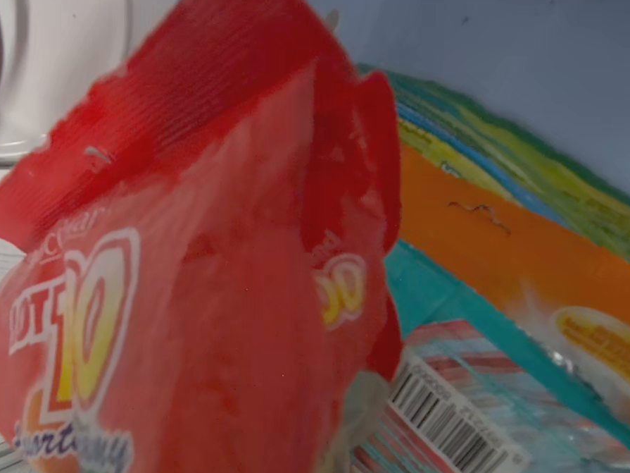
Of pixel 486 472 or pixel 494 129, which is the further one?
pixel 494 129

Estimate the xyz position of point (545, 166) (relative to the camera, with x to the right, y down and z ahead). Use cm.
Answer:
(6.1, -1.7, 15.8)

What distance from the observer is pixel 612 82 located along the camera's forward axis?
157mm

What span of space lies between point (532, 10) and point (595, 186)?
5.1cm

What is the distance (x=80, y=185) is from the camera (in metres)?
0.098

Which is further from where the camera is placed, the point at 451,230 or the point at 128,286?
the point at 451,230

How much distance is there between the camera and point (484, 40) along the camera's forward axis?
173 millimetres

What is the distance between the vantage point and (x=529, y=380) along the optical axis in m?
0.137

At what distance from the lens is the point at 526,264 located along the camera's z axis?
0.142 meters

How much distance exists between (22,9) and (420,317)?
0.150 metres

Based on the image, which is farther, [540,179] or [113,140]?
[540,179]

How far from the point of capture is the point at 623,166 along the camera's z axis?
0.158 metres

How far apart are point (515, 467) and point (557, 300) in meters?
0.041

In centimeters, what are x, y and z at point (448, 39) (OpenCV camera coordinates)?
(4.0, -6.0, 17.9)

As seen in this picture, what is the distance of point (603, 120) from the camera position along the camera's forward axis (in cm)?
15.9

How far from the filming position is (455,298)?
14.1 centimetres

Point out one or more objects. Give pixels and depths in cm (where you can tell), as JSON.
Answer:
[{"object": "red candy bag", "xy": [179, 299]}, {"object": "teal bag", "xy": [471, 431], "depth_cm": 13.8}]
